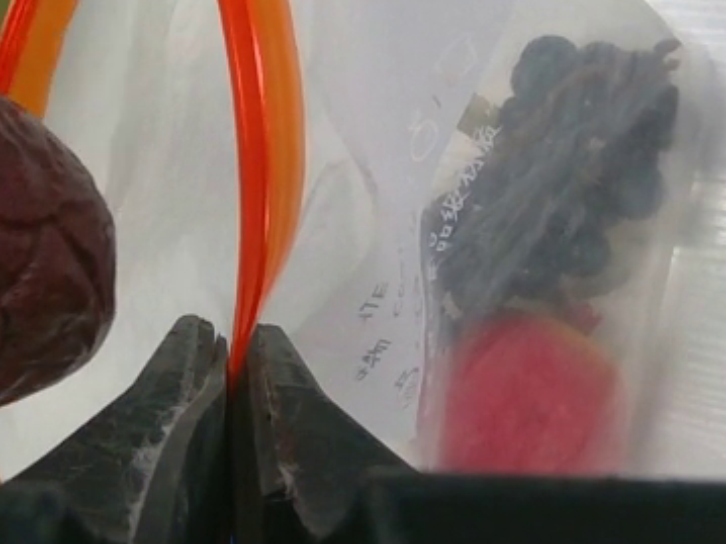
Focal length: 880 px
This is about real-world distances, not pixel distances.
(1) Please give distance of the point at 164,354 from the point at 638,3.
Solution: 27.6 centimetres
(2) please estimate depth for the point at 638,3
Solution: 33.7 centimetres
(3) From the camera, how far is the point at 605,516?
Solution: 3.5 centimetres
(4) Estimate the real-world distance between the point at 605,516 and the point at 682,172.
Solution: 31.2 centimetres
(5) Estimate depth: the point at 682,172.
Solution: 32.6 centimetres
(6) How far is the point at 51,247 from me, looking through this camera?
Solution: 12.5 centimetres
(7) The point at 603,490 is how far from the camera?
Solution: 3.6 centimetres
